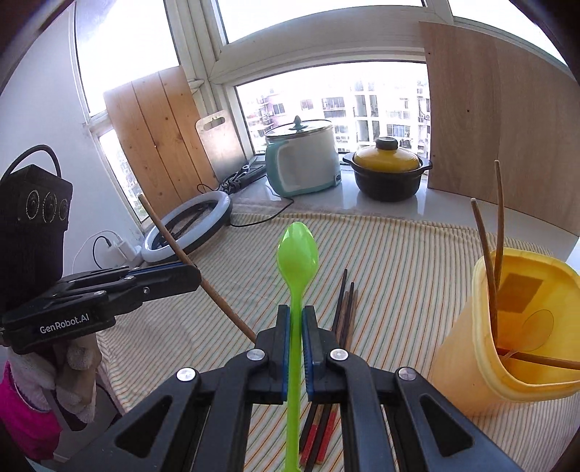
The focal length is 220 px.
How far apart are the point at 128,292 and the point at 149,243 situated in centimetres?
45.0

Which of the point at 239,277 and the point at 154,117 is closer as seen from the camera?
the point at 239,277

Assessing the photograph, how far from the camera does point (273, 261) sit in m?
0.366

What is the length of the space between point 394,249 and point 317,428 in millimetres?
275

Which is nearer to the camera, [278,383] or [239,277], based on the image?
[278,383]

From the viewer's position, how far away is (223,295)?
0.333 meters

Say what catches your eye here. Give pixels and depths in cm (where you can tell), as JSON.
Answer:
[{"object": "yellow container", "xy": [508, 327]}, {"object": "striped cloth", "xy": [399, 261], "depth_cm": 30.8}]

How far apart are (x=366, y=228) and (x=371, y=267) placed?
9.2cm

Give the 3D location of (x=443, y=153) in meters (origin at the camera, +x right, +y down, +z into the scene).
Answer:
(0.341, -0.222, 0.378)

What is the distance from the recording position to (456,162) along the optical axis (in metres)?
0.370

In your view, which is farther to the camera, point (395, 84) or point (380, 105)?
point (380, 105)

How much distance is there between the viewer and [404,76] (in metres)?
0.375

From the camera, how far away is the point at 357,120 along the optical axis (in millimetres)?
537

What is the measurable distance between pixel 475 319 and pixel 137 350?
1.383 ft

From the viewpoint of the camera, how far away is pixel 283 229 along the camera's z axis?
0.425m

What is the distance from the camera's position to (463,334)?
118mm

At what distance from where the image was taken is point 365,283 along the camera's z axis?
29.6cm

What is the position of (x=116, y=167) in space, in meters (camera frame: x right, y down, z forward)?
(-0.461, -0.225, 0.420)
